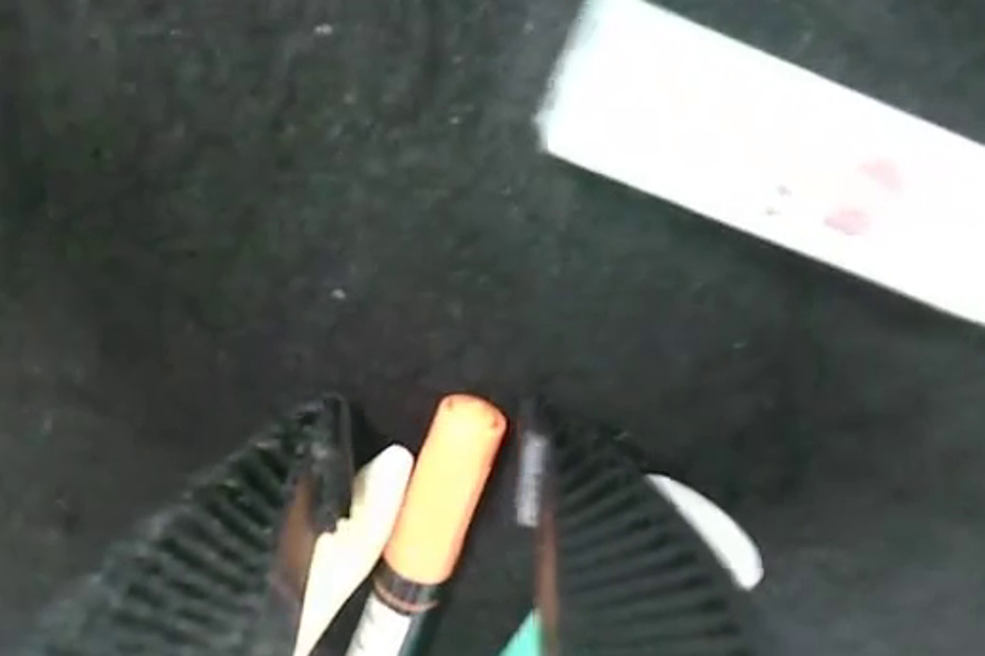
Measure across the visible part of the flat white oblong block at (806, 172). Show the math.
Real size ≈ 1.9 cm
Edges: (778, 244), (841, 87)
Apparent size = √((841 - 778)² + (244 - 87)²) = 169 px
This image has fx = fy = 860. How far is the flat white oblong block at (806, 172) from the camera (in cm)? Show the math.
Depth = focal length × real size / apparent size = 860 × 1.9 / 169 = 9.7 cm
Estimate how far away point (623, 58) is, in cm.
9.8
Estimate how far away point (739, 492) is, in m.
0.13
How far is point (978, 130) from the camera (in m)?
0.11
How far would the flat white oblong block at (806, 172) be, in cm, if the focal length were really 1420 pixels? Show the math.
Depth = focal length × real size / apparent size = 1420 × 1.9 / 169 = 16.0 cm
